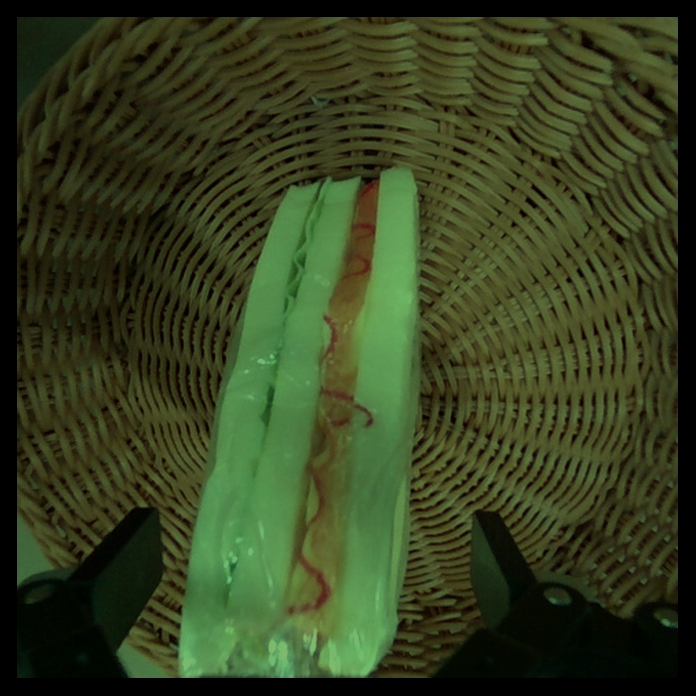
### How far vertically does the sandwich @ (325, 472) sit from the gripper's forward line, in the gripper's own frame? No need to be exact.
Up by 3 centimeters.

